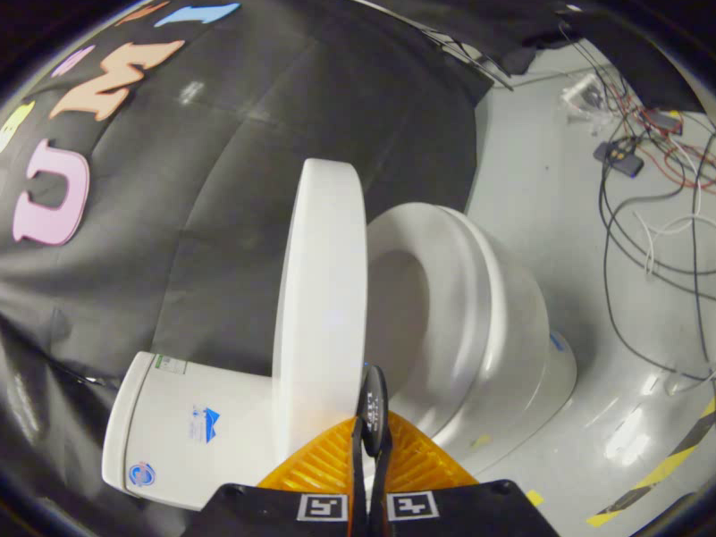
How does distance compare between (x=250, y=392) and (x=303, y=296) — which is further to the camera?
(x=250, y=392)

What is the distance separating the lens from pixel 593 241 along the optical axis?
0.41 metres

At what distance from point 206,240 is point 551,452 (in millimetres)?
816

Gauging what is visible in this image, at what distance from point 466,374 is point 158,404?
0.45 m

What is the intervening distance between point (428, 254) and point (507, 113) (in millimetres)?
859

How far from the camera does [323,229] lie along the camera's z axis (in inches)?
5.59

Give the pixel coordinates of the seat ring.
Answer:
(459,262)

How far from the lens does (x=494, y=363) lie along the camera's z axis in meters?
0.16

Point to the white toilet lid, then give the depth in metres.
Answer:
(320,280), 0.130 metres

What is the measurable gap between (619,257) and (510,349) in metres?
0.39

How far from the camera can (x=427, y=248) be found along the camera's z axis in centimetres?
23.4

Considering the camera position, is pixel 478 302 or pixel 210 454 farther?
pixel 210 454

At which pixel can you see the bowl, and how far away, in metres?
(517, 342), 0.172 metres

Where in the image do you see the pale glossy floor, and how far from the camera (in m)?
(552, 190), 0.528 m

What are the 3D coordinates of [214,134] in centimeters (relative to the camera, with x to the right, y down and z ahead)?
(-32.0, -35.4, 53.7)

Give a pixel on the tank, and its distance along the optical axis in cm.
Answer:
(186, 423), 32.8 cm

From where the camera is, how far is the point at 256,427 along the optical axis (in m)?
0.38

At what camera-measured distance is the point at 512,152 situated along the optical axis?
675 millimetres

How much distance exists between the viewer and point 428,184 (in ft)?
2.38

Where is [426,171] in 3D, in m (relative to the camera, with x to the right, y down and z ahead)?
(0.175, -0.296, 0.715)

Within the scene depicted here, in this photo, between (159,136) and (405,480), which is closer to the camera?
(405,480)

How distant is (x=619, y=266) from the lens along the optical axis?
0.34 metres
